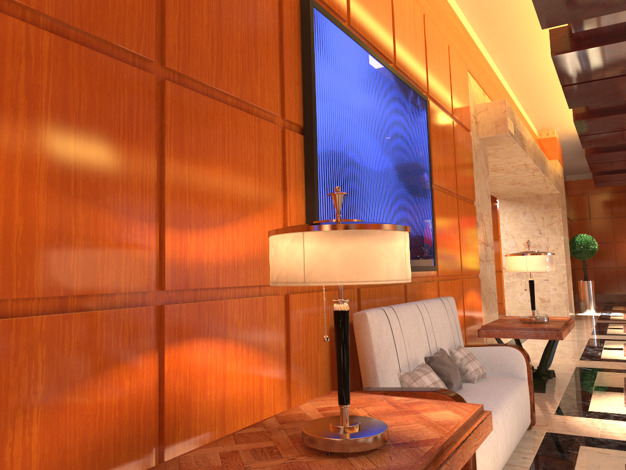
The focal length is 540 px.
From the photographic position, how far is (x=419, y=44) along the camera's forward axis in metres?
4.68

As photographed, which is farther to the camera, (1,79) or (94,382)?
(94,382)

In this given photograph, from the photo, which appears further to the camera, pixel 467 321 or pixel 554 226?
pixel 554 226

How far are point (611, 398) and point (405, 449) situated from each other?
12.9 ft

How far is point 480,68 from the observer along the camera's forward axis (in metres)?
7.04

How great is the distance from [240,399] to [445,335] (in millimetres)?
1865

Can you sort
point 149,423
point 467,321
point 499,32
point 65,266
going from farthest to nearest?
1. point 499,32
2. point 467,321
3. point 149,423
4. point 65,266

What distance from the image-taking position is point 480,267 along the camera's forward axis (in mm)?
6225

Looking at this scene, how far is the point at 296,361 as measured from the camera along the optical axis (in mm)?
2558

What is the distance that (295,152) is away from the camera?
2.70 m

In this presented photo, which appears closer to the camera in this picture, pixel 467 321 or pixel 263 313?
pixel 263 313

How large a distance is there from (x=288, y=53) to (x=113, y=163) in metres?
1.29

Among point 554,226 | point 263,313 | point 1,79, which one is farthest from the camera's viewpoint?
point 554,226

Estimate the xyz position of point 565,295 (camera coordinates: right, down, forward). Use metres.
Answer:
(5.39, 1.75, 11.58)

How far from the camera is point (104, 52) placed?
174cm

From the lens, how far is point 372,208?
11.0ft

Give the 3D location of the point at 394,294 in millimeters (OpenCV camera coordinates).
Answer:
(559, 553, 3711)

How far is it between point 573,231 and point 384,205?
54.0 ft

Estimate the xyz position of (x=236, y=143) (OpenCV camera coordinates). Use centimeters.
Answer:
(-32, -29, 228)

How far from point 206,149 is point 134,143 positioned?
1.20ft

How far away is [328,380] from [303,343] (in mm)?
327

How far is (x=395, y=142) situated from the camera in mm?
3819

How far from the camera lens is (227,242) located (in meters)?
2.18
